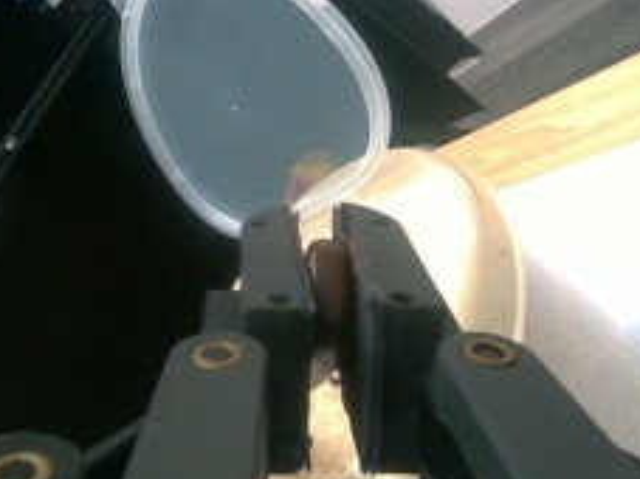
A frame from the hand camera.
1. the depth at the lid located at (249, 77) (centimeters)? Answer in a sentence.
The lid located at (249, 77) sits 26.2 centimeters from the camera.
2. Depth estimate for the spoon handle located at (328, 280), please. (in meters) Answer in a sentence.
The spoon handle located at (328, 280) appears at a camera distance of 0.096 meters.
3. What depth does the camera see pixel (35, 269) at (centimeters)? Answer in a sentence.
Looking through the camera, pixel (35, 269) is about 125.0 centimeters away.
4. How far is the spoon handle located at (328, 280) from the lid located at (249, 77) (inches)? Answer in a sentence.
The distance from the spoon handle located at (328, 280) to the lid located at (249, 77) is 7.3 inches.
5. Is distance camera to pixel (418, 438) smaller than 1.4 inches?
nope
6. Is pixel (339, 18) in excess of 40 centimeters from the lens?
nope
